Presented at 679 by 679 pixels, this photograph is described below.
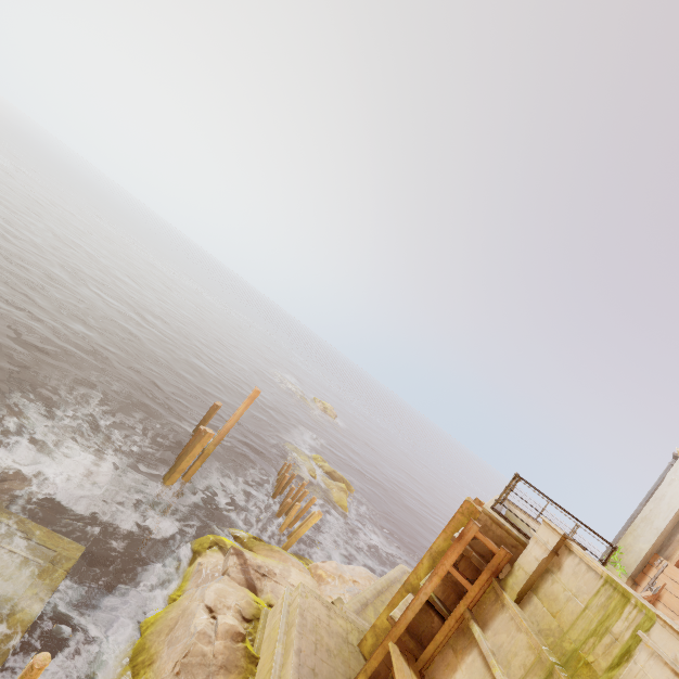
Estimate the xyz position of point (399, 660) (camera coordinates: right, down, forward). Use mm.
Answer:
(1180, 6276, 6725)

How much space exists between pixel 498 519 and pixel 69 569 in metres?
11.8

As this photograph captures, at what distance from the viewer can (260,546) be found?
14.3 m

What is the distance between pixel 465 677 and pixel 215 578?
7874mm

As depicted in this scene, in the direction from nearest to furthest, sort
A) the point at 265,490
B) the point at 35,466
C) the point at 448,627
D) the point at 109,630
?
the point at 448,627
the point at 109,630
the point at 35,466
the point at 265,490

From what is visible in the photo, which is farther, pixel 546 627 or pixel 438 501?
pixel 438 501

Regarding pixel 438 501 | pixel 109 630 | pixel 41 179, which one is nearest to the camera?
pixel 109 630

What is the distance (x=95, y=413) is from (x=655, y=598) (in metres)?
21.9

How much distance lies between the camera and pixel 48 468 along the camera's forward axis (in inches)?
463

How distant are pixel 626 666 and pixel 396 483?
146 feet

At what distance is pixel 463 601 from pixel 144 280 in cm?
5868

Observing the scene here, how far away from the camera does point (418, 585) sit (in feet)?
29.3

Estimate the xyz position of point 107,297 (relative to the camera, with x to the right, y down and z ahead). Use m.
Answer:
(-22.71, -4.03, 34.18)

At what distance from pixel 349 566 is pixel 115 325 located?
26.1 meters

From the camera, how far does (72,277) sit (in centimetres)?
3252

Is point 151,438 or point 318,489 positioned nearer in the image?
point 151,438

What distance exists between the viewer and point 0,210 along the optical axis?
3583 cm

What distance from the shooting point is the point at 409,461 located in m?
70.4

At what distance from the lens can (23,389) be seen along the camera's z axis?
1516 centimetres

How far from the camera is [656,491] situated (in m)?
10.5

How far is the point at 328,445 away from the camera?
132 ft

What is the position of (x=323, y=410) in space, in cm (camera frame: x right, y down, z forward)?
(-229, 1056, 5102)

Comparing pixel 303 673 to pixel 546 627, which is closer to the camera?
pixel 546 627
